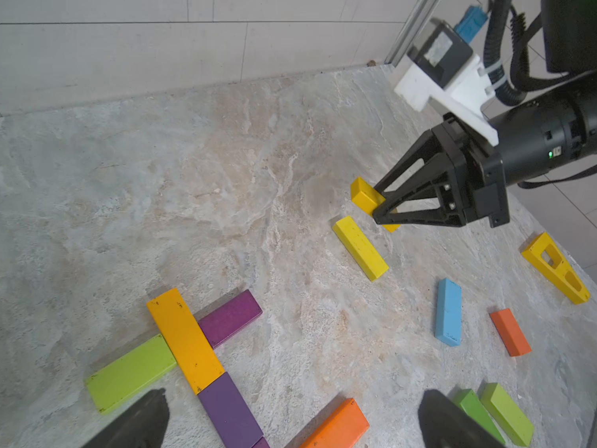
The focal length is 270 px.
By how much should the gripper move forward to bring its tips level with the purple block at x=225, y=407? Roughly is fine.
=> 8cm
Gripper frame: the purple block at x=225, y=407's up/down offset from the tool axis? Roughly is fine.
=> 13cm down
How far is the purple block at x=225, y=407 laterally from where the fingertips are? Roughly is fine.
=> 6cm left
